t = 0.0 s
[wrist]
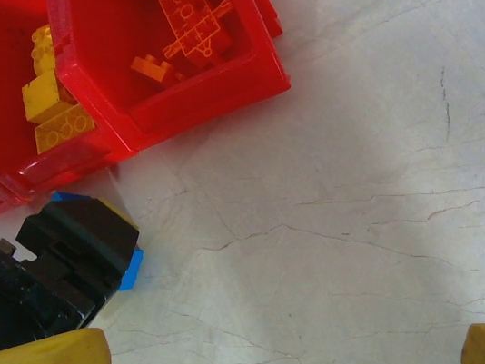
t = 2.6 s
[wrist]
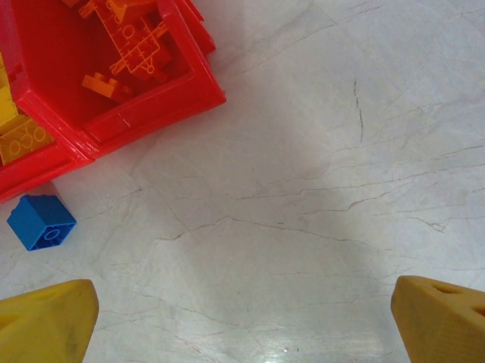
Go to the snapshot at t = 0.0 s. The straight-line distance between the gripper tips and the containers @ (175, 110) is 17.9 centimeters.
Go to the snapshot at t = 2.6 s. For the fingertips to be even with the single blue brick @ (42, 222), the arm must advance 14.3 centimeters.
